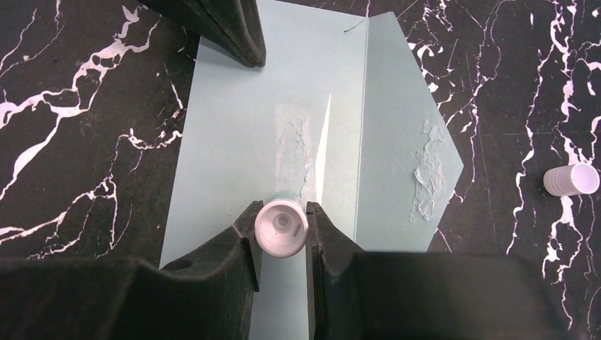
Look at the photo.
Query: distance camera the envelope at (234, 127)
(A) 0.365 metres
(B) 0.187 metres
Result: (B)
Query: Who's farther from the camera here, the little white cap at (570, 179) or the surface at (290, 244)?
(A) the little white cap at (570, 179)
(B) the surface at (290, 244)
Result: (A)
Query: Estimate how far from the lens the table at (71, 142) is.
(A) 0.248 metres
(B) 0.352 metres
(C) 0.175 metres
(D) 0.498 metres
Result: (C)
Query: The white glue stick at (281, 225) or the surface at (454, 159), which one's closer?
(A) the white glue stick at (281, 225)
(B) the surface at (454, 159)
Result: (A)
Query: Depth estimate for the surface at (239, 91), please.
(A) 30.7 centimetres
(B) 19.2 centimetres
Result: (B)
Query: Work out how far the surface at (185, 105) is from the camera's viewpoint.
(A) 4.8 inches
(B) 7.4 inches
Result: (B)
